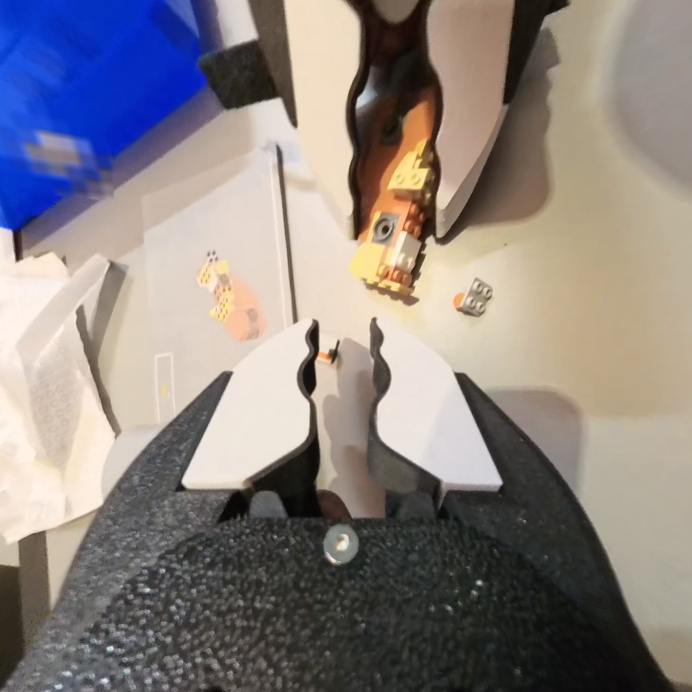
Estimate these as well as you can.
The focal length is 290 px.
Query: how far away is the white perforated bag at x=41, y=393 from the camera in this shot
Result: 23.0 cm
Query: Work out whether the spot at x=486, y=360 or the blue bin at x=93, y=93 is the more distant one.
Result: the blue bin at x=93, y=93
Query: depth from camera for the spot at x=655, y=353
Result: 12.6 cm
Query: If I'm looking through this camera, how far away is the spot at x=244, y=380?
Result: 9.0 cm
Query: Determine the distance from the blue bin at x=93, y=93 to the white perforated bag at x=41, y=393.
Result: 22.3 cm
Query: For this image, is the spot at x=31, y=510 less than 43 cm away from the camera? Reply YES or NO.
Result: YES
